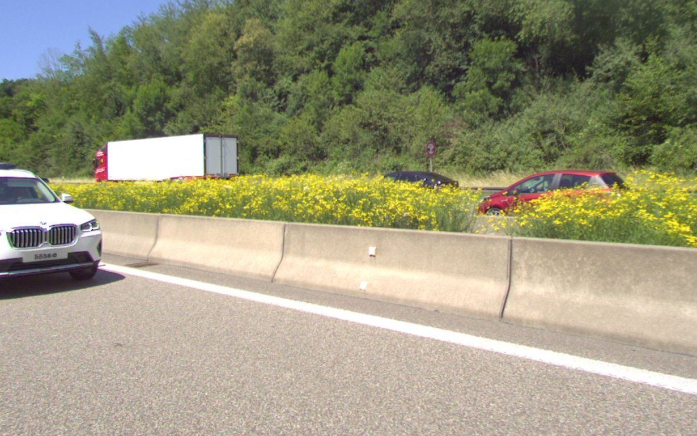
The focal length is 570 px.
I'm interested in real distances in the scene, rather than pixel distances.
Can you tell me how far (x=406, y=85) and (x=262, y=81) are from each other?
795 inches

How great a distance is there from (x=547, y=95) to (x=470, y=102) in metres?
4.97

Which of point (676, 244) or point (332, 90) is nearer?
point (676, 244)

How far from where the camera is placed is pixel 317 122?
49846 mm

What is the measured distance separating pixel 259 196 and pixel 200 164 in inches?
1080

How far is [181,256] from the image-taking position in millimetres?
9655

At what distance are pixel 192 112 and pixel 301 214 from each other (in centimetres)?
6112

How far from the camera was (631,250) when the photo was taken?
16.4 ft

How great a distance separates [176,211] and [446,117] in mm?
30247

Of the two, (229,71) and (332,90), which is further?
(229,71)

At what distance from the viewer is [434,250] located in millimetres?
6321

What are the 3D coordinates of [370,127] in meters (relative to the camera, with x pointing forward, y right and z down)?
(46.72, 1.88, -7.36)

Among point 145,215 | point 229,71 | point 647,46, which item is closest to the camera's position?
point 145,215

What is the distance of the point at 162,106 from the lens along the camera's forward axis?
71530 millimetres

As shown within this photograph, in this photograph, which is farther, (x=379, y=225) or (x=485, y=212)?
(x=379, y=225)

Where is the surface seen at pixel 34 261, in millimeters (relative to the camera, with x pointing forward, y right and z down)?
(8933, -4875, 651)

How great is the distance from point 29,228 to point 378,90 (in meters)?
42.0

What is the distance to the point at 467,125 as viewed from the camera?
3810 centimetres

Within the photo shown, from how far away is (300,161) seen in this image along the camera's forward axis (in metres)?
49.0

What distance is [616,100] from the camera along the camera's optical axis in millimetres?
31679

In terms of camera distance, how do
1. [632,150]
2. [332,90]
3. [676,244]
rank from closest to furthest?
[676,244] < [632,150] < [332,90]

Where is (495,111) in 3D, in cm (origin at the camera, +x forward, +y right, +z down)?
(3773, 994, -696)

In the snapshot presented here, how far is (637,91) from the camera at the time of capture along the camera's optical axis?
101ft
